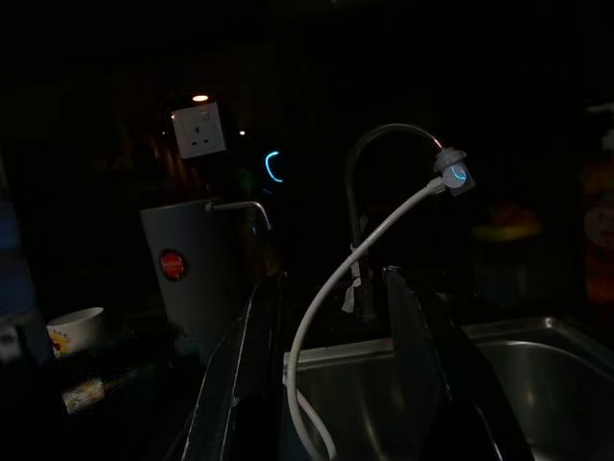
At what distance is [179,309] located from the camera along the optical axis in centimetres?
55.5

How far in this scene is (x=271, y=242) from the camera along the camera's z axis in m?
0.61

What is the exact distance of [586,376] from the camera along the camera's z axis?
0.43 metres

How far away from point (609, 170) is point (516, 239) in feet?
0.46

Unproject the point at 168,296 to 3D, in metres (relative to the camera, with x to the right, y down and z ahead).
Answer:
(-0.197, 0.103, 0.558)

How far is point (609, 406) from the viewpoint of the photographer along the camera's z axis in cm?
40.8

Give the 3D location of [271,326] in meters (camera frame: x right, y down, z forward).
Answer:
(-0.007, 0.020, 0.078)

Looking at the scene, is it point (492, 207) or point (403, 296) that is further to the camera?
point (492, 207)

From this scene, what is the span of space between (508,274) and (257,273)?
1.225 feet

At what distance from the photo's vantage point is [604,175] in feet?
1.62

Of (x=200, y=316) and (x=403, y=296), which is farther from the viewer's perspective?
(x=200, y=316)

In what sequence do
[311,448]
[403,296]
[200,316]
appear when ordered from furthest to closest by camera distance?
[200,316] → [311,448] → [403,296]

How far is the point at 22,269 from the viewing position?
25.70 inches

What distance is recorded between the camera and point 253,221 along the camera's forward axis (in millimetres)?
596

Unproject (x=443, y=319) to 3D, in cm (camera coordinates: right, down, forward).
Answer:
(2.9, 2.0, 8.1)

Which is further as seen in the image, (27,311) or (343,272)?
(27,311)

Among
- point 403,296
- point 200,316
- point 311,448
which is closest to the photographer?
point 403,296

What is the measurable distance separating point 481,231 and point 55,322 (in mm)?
700

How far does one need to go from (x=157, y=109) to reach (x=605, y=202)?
0.68 m

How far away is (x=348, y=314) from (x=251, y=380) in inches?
21.53

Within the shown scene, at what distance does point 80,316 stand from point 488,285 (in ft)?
2.19

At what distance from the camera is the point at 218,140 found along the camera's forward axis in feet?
2.12

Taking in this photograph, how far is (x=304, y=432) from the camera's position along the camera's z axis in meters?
0.44
